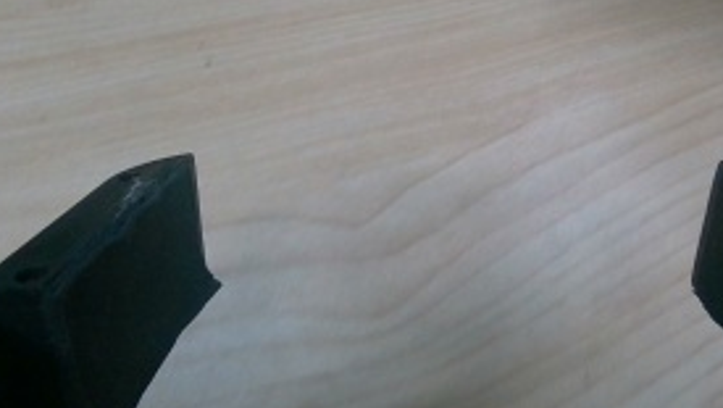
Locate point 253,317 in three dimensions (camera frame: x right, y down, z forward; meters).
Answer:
(-0.026, 0.027, 0.142)

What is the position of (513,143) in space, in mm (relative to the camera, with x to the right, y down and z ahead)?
(45, -18, 166)

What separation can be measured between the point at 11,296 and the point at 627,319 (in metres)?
0.130

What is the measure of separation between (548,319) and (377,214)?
51mm

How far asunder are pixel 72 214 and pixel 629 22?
0.605ft

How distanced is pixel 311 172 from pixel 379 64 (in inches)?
1.79

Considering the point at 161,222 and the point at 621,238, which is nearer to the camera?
the point at 161,222

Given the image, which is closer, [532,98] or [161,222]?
[161,222]

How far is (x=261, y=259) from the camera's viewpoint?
0.490 ft

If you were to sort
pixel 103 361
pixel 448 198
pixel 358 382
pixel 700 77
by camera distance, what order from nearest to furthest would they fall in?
pixel 103 361 < pixel 358 382 < pixel 448 198 < pixel 700 77

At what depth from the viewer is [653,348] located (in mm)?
137

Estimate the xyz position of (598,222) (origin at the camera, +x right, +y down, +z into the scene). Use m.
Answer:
(0.065, 0.005, 0.153)

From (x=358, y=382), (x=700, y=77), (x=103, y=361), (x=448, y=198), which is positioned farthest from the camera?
(x=700, y=77)

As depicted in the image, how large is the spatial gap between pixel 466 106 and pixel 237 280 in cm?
8.4

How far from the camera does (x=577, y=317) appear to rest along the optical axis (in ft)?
0.462

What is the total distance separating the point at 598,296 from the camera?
143 mm

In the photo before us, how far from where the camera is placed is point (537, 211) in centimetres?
15.5

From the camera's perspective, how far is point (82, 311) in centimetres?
6.9

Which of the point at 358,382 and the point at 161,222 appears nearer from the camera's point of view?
the point at 161,222

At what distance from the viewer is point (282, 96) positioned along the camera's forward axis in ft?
0.575

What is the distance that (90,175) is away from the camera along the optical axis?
0.162 m

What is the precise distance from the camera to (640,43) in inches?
7.28

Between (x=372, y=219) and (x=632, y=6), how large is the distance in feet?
0.414
